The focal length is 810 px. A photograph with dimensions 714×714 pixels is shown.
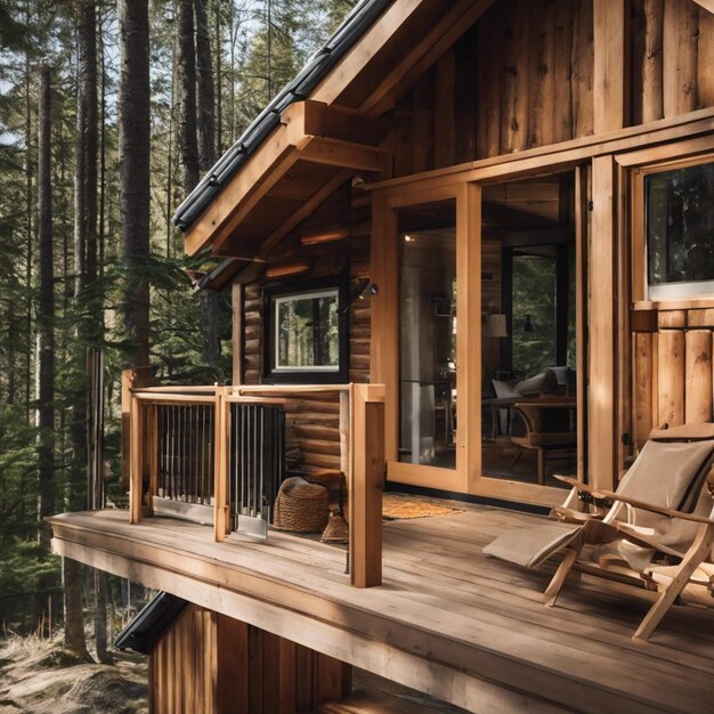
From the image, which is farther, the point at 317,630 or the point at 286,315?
the point at 286,315

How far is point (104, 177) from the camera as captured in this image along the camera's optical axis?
19.3m

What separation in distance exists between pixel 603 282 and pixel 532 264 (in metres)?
5.38

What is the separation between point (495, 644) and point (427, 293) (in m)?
4.07

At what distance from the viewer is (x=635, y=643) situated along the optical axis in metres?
3.36

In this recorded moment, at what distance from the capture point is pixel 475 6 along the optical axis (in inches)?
249

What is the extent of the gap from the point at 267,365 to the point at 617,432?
425 centimetres

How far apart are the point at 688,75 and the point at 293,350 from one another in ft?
15.3

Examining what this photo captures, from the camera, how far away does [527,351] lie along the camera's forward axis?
11.0m

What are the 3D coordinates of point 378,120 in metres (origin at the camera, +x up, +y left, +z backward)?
(2.02, -0.18, -6.89)

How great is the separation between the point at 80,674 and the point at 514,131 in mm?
11345

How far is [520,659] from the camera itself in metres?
3.17

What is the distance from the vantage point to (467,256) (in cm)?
653

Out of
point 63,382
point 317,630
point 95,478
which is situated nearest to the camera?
point 317,630

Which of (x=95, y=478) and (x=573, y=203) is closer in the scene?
(x=95, y=478)

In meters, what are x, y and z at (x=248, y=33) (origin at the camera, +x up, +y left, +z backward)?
(8.75, 2.95, -21.86)

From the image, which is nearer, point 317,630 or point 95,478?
point 317,630

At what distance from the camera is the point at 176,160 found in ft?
70.8

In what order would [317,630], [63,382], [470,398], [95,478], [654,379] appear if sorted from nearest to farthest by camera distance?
[317,630]
[654,379]
[470,398]
[95,478]
[63,382]

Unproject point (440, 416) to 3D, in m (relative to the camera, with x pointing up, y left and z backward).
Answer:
(-0.51, -0.71, -6.85)

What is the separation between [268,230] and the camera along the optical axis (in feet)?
26.6

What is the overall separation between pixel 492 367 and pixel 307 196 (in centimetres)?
243

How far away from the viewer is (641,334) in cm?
547
